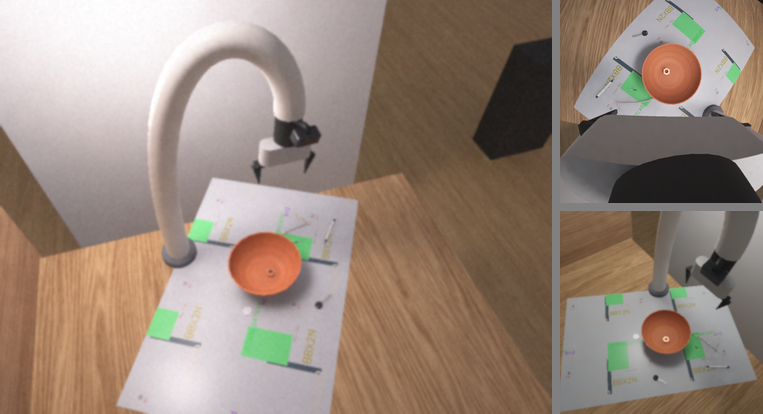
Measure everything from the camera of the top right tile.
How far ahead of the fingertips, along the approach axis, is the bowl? 29.4 cm
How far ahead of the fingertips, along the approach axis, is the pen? 25.7 cm
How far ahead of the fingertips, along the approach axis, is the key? 28.8 cm
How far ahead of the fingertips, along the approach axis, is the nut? 28.0 cm
